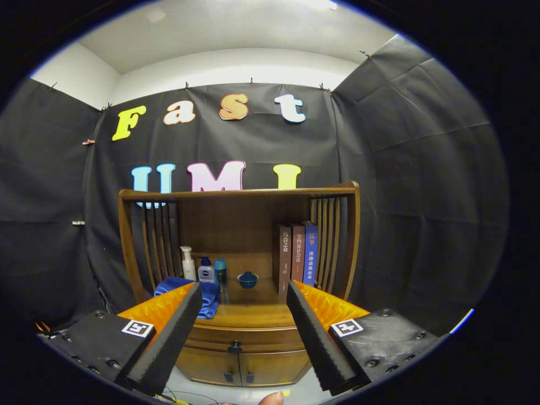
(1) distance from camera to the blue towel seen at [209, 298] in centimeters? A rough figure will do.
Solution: 42 centimeters
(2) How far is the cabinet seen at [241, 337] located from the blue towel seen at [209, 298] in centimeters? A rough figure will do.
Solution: 16 centimeters
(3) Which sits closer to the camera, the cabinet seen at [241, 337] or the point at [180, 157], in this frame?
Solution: the cabinet seen at [241, 337]
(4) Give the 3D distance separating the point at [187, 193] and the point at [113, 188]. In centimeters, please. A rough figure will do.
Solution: 107 centimeters
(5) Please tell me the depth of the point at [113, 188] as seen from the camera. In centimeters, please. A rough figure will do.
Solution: 93 centimeters
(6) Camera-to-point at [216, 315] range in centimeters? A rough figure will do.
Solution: 41 centimeters
